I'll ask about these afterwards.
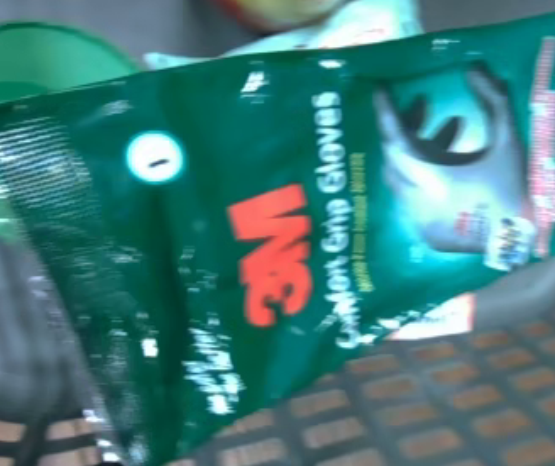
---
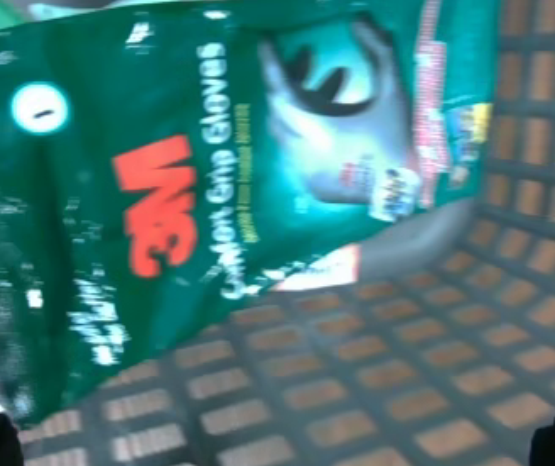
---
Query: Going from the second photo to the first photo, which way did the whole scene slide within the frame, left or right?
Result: Right.
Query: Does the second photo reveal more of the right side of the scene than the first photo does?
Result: Yes.
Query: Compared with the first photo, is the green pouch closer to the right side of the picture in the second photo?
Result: No.
